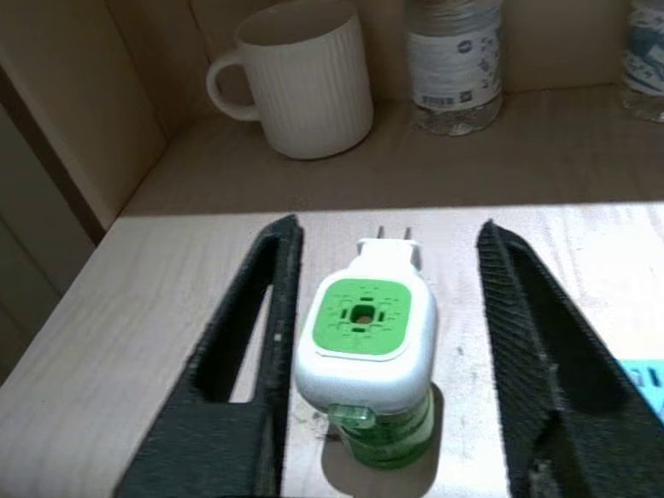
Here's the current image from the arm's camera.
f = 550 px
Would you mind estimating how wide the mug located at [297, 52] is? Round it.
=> 13 cm
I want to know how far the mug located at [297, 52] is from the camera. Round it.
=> 38 cm
